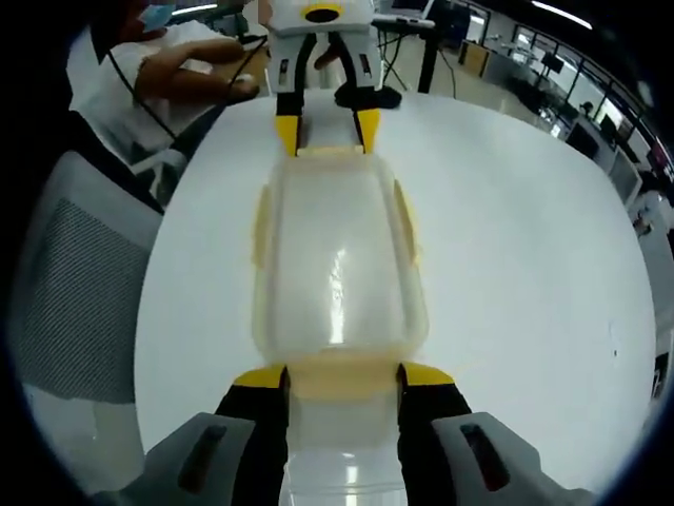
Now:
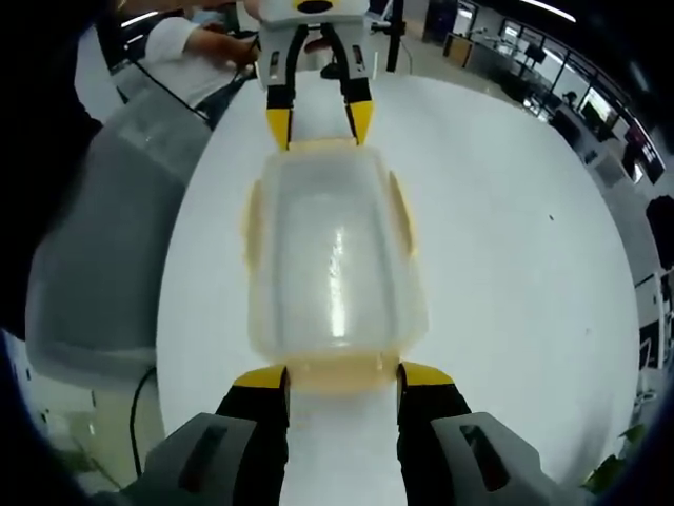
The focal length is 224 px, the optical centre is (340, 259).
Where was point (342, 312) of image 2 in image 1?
moved
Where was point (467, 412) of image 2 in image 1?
on the gripper
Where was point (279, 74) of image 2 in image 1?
moved
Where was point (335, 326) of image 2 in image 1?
moved
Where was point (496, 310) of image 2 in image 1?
out of view
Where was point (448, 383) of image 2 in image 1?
on the gripper
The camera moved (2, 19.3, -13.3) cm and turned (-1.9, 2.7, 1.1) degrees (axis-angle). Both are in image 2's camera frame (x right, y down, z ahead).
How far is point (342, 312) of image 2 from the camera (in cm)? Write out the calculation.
In image 1: it moved, so can't triangulate
Estimated depth ≈ 17.4 cm
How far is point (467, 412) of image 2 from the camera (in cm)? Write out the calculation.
In image 1: it moves with the camera, so can't triangulate
Estimated depth ≈ 5.5 cm
